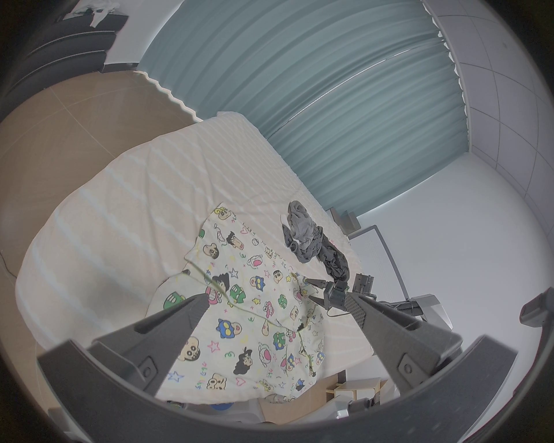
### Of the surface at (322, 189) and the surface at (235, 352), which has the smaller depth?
The surface at (235, 352)

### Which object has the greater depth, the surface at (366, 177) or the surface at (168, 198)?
The surface at (366, 177)

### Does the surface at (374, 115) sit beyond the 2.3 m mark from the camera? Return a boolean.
False

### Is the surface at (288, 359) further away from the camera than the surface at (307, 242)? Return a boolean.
False

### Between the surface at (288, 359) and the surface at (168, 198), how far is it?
0.541 m

